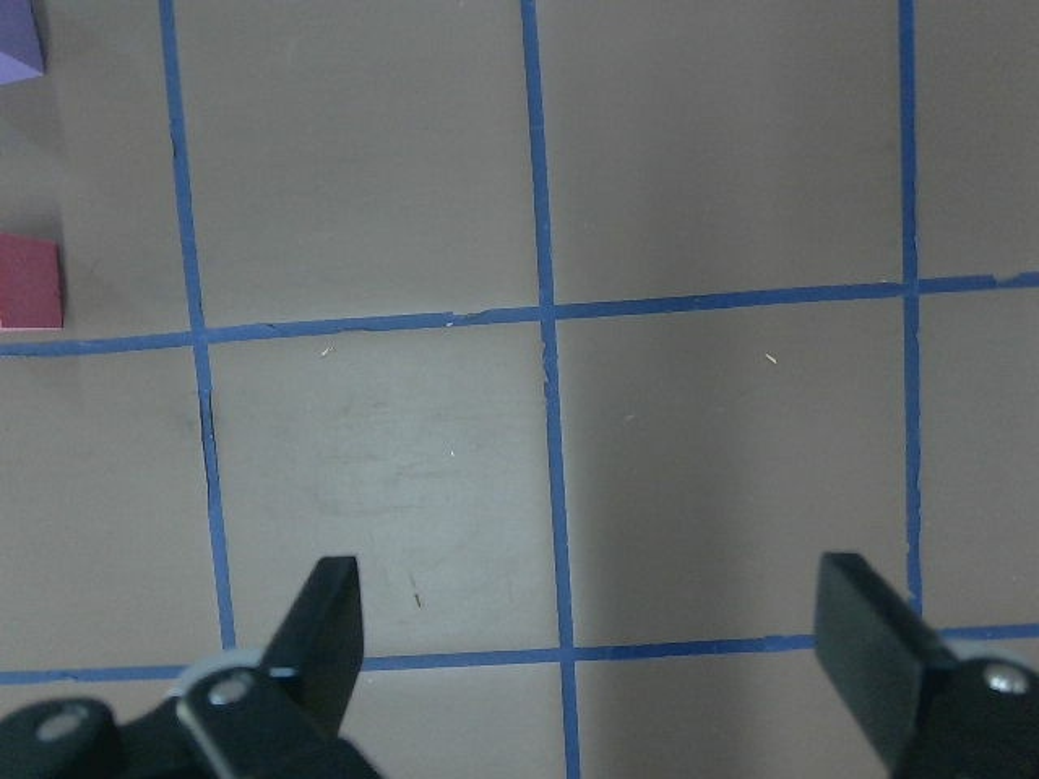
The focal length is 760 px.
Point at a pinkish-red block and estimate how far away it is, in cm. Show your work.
Pixel: (30, 283)
Endpoints: (31, 239), (31, 328)
Apparent size = 328 - 239 = 89 px
True size: about 5.9 cm
Distance from the camera = focal length * true size / apparent size = 760 * 5.9 / 89 = 50.4 cm
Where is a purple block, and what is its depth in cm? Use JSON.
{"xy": [20, 41], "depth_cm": 49.0}
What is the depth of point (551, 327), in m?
0.513
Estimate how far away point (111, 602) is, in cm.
54.3
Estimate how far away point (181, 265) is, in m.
0.519
